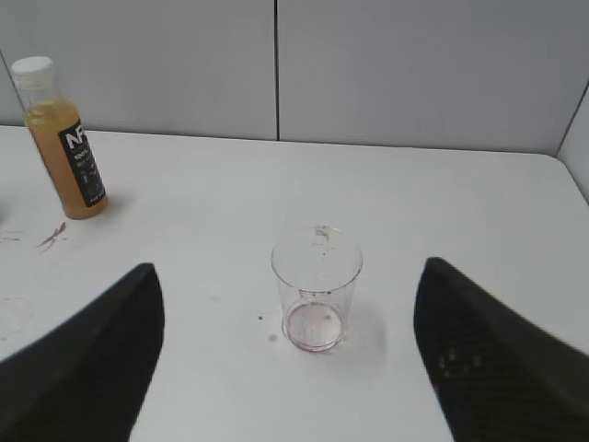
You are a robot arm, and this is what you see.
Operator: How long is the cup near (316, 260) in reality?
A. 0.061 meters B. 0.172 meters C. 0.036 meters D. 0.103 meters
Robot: D.
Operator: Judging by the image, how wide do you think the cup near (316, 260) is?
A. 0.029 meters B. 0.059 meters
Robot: B.
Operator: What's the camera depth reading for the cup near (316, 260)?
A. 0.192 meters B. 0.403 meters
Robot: B.
